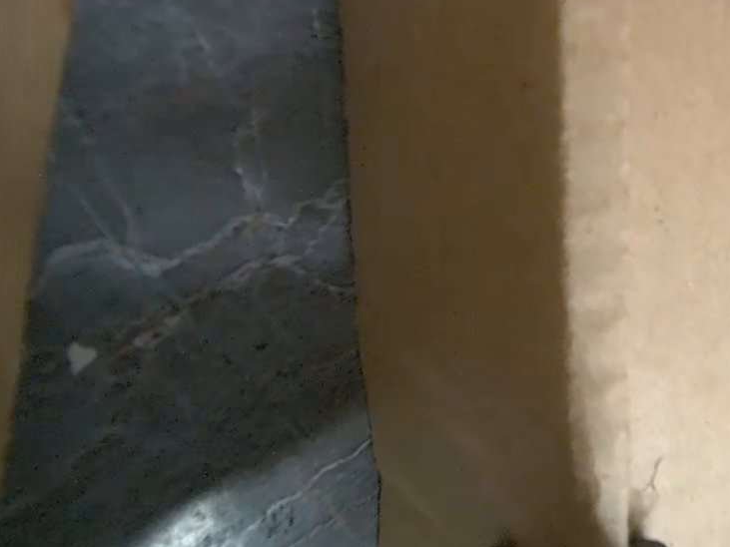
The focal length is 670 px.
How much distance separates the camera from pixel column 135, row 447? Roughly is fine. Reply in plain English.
Depth: 0.10 m.
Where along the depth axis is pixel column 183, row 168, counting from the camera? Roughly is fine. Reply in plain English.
0.09 m.
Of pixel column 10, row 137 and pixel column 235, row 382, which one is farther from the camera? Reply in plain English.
Farther: pixel column 235, row 382
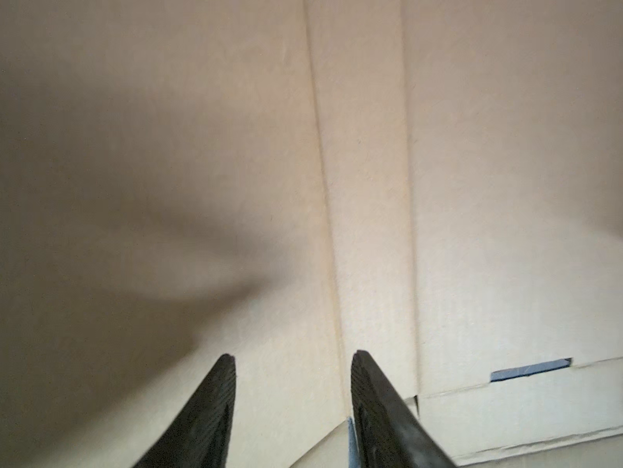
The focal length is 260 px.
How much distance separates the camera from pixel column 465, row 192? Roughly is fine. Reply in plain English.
Depth: 0.15 m.
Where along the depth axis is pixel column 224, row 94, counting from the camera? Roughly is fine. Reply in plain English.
0.10 m.
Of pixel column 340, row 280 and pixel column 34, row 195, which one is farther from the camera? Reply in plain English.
Farther: pixel column 340, row 280
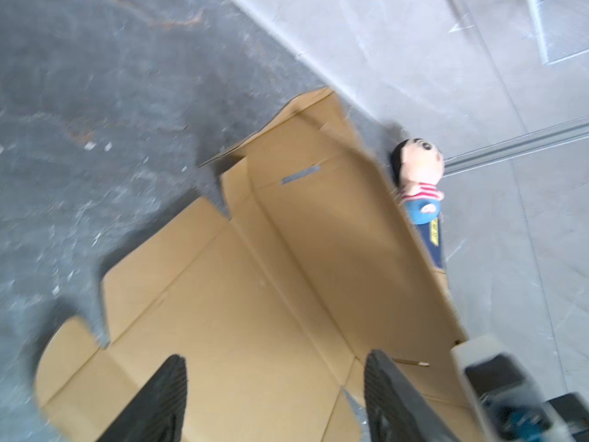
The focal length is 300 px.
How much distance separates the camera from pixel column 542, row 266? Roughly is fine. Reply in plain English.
Depth: 0.74 m.
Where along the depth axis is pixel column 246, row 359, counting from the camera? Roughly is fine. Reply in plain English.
0.32 m.
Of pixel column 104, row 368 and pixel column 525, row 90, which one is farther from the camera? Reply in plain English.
Farther: pixel column 525, row 90
